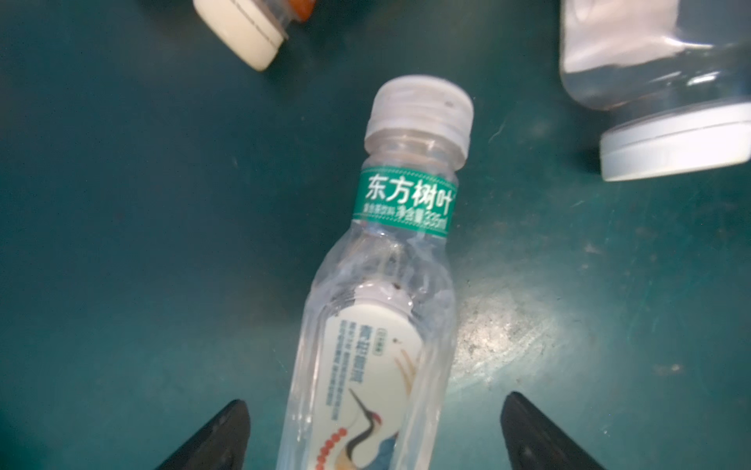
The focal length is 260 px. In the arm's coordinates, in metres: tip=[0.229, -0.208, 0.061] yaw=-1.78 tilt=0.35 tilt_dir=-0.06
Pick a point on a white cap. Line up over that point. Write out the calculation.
White cap: at (423, 103)
Spot straight below the gripper: (368, 406)
Error right in the image ≈ 0.019 m
Error up in the image ≈ 0.098 m
Image right, in the arm's axes = (cos(yaw), sin(yaw)) = (cos(-1.78), sin(-1.78)) = (-0.208, -0.978)
Image up, in the arm's axes = (-sin(yaw), cos(yaw)) = (0.978, -0.208)
Move = error right * image right + error up * image up = 0.019 * (-0.208, -0.978) + 0.098 * (0.978, -0.208) = (0.092, -0.039) m
Target = tip + move = (0.229, -0.208) + (0.092, -0.039) = (0.321, -0.247) m
Length of the move = sqrt(0.092^2 + (-0.039)^2) = 0.100 m
Already lined up (within 0.02 m)? 0.100 >= 0.02, so no
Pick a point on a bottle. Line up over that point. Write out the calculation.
Bottle: at (376, 348)
Spot straight below the gripper: (368, 406)
Error right in the image ≈ 0.004 m
Error up in the image ≈ 0.025 m
Image right, in the arm's axes = (cos(yaw), sin(yaw)) = (cos(-1.78), sin(-1.78)) = (-0.208, -0.978)
Image up, in the arm's axes = (-sin(yaw), cos(yaw)) = (0.978, -0.208)
Move = error right * image right + error up * image up = 0.004 * (-0.208, -0.978) + 0.025 * (0.978, -0.208) = (0.024, -0.009) m
Target = tip + move = (0.229, -0.208) + (0.024, -0.009) = (0.253, -0.217) m
Length of the move = sqrt(0.024^2 + (-0.009)^2) = 0.026 m
Already lined up (within 0.02 m)? 0.026 >= 0.02, so no
